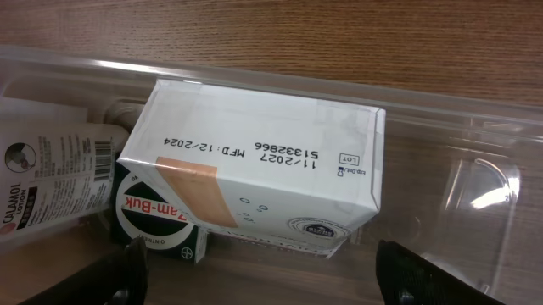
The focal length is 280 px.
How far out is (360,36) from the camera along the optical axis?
0.179 metres

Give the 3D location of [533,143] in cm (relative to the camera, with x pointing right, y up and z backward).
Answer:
(16.1, 0.5, -16.6)

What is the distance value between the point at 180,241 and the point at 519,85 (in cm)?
22.9

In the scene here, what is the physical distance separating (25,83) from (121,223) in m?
0.150

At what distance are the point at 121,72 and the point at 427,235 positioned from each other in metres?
0.245

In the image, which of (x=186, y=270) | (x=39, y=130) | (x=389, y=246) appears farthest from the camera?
(x=186, y=270)

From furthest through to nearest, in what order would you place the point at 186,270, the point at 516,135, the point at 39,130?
the point at 186,270 > the point at 516,135 > the point at 39,130

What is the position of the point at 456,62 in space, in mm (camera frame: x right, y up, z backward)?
(117, 56, -171)

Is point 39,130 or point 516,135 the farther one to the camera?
point 516,135

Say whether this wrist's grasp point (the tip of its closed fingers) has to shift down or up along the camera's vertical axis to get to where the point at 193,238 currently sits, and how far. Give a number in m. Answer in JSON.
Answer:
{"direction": "down", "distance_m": 0.019}

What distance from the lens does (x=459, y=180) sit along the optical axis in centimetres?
17.3

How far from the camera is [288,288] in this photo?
0.635ft

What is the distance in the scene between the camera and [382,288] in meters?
0.092

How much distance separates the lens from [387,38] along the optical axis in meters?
0.177

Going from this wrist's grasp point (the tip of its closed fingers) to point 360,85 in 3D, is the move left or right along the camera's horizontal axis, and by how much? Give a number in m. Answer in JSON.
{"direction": "right", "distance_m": 0.060}

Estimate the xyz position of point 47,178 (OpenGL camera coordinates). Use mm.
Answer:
(-119, -14, -146)

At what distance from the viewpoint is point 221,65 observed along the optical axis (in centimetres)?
19.5

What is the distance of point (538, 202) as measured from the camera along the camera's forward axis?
0.167 m

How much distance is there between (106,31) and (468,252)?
298 millimetres

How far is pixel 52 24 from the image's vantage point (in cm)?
21.6

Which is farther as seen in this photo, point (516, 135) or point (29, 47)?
point (29, 47)

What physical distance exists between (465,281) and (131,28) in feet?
0.955

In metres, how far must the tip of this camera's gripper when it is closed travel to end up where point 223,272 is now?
0.123

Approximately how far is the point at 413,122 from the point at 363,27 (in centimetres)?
7.0

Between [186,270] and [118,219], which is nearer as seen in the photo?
[118,219]

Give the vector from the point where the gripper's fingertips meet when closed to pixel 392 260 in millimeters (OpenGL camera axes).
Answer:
(38, 1, 11)

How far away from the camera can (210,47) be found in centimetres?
19.6
